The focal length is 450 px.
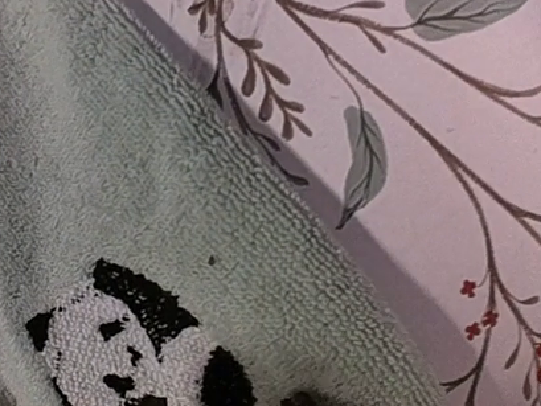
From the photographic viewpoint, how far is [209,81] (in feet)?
0.352

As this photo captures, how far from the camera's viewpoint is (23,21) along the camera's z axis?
11.0cm

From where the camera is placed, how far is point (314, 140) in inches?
4.08

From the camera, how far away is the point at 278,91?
0.343 feet

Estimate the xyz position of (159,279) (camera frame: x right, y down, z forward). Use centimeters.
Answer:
(-2.6, 1.8, 10.5)

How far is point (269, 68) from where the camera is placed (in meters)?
0.105

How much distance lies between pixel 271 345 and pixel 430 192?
0.050 metres

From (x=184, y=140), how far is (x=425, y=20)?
6.4 cm

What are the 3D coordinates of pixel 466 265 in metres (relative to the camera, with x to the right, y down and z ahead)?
(0.046, 0.015, 0.099)

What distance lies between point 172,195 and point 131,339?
0.039 m

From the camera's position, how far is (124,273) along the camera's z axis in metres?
0.106

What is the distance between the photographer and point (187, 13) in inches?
4.23

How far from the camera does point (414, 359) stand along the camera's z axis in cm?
9.8

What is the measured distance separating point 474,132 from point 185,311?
3.12 inches

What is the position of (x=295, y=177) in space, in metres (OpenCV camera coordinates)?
(0.006, -0.006, 0.105)

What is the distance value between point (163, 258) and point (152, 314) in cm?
1.4

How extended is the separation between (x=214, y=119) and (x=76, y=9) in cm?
5.2

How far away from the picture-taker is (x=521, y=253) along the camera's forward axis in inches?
3.78
